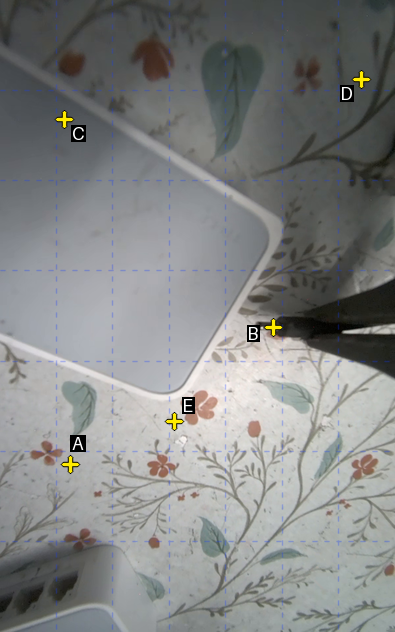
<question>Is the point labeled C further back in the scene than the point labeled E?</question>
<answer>no</answer>
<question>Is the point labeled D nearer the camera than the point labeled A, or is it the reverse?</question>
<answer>the point labeled D</answer>
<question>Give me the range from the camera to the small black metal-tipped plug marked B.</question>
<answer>0.088 m</answer>
